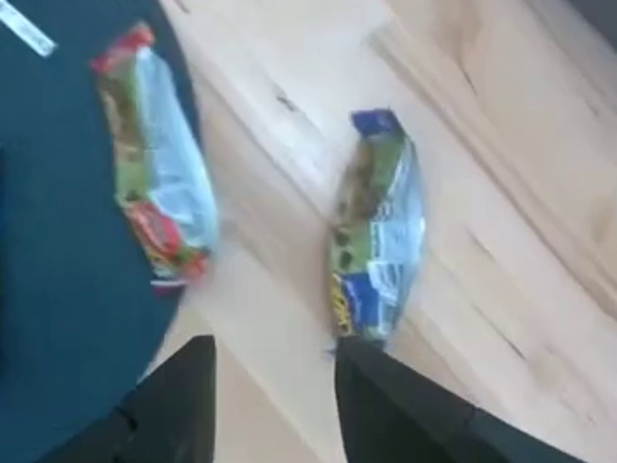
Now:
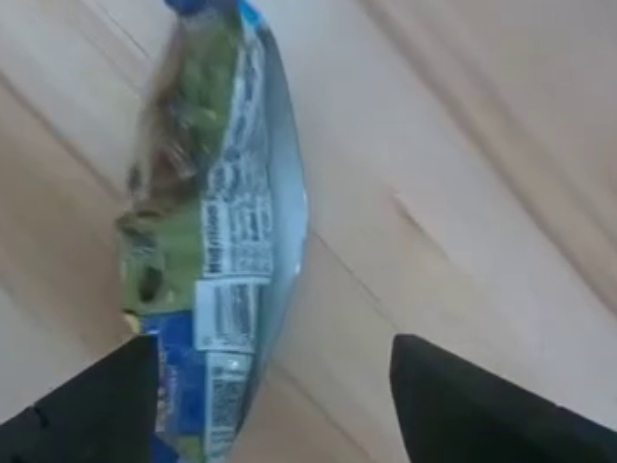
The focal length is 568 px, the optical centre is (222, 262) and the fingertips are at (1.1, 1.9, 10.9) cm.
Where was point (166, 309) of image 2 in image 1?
[354, 272]
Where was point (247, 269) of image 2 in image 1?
[393, 257]
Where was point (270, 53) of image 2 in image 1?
[413, 152]
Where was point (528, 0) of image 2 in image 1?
[537, 131]
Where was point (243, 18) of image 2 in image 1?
[405, 138]
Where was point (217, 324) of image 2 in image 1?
[381, 279]
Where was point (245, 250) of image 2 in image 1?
[392, 247]
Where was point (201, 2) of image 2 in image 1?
[381, 130]
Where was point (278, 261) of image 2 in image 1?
[408, 254]
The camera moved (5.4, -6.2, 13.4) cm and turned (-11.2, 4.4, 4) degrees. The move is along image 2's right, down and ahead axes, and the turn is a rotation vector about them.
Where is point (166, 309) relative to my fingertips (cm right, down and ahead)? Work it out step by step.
In image 1: (354, 272)
Lens distortion: small
Corrected for the turn = (354, 272) rotated by (11.2, -4.4, -4) degrees = (307, 153)
Disparity in y = 153 - 309 = -156 px
Pixels from centre = 153 - 262 = -109 px
Depth = (focal length × move down - pixels from centre × move ahead) / disparity = (568 × (-6.2) - (-109) × 13.4) / (-156) = (-3521.6 - (-1460.6)) / (-156) = -2061 / (-156) = 13.2 cm
Right of the camera = (x - centre x) × depth / focal length = (166 - 222) × 13.2 / 568 = -1.3 cm
Down from the camera = (y - centre y) × depth / focal length = (309 - 262) × 13.2 / 568 = 1.1 cm
From the fingertips = (right, down, depth) - fingertips = (-1.3, 1.1, 13.2) - (1.1, 1.9, 10.9) = (-2.4, -0.8, 2.3) cm
Would closing now pinch that exact spot? no
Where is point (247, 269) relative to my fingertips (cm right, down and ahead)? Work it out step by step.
In image 1: (393, 257)
Lens distortion: small
Corrected for the turn = (393, 257) rotated by (11.2, -4.4, -4) degrees = (345, 135)
Disparity in y = 135 - 269 = -134 px
Pixels from centre = 135 - 262 = -127 px
Depth = (focal length × move down - pixels from centre × move ahead) / disparity = (568 × (-6.2) - (-127) × 13.4) / (-134) = (-3521.6 - (-1701.8)) / (-134) = -1819.8 / (-134) = 13.6 cm
Right of the camera = (x - centre x) × depth / focal length = (247 - 222) × 13.6 / 568 = 0.6 cm
Down from the camera = (y - centre y) × depth / focal length = (269 - 262) × 13.6 / 568 = 0.2 cm
From the fingertips = (right, down, depth) - fingertips = (0.6, 0.2, 13.6) - (1.1, 1.9, 10.9) = (-0.5, -1.7, 2.7) cm
Would closing now pinch that exact spot? no
